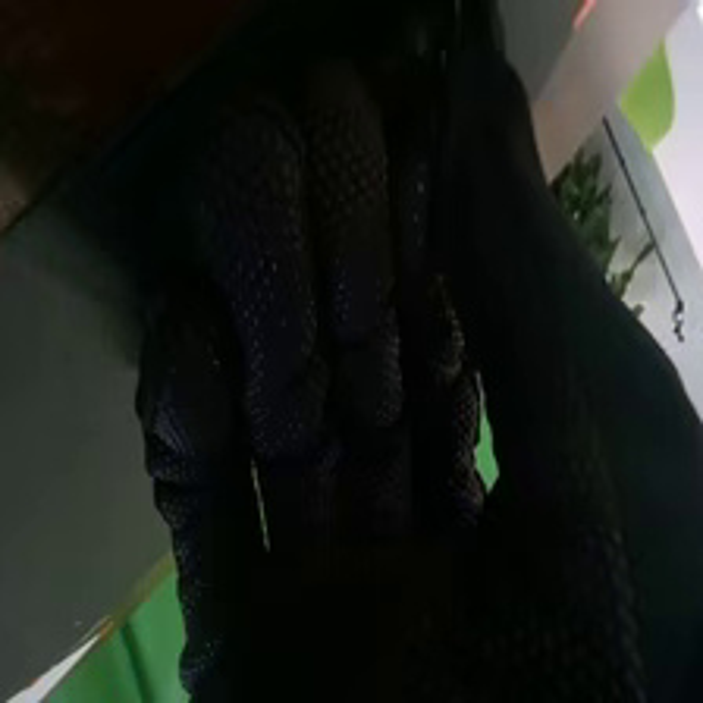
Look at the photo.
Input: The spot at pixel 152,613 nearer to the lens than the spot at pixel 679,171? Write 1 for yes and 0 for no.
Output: 1
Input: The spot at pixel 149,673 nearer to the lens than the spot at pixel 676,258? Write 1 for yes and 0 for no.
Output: 1
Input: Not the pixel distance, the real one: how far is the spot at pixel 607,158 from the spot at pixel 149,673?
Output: 3.20 metres
